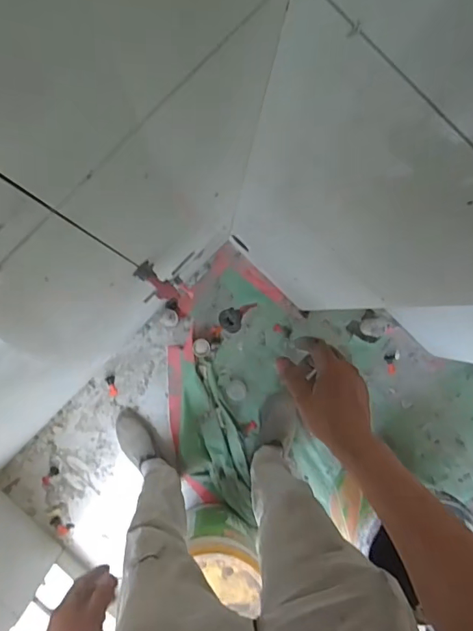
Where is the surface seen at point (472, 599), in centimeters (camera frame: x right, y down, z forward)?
(20.0, 24.0, 38.7)

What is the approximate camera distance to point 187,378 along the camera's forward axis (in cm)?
138.2

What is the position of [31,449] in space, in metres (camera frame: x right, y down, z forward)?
(-0.623, 0.406, 1.392)

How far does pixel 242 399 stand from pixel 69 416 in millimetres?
531

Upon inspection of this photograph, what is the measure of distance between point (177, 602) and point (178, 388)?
731mm

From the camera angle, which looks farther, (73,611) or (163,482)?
(163,482)

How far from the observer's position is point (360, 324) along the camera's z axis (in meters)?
1.429

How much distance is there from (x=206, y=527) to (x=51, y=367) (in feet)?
2.152

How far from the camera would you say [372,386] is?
4.756 feet

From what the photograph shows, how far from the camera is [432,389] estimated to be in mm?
1457

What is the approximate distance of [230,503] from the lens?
1376 mm

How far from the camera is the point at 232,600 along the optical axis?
1.097 meters

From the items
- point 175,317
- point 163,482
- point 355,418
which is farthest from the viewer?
point 175,317

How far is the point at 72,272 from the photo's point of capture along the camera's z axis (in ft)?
4.423

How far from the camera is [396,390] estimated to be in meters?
1.454

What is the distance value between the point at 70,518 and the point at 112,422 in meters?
0.320

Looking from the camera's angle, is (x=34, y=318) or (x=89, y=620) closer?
(x=89, y=620)

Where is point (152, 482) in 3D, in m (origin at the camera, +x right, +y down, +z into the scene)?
(-0.226, 0.448, 1.229)

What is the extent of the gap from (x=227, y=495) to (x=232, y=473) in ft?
0.222

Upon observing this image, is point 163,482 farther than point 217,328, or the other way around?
point 217,328

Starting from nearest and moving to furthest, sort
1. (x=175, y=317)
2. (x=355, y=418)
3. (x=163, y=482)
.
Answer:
(x=355, y=418), (x=163, y=482), (x=175, y=317)

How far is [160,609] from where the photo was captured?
71.0 centimetres

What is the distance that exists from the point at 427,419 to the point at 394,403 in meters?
0.118
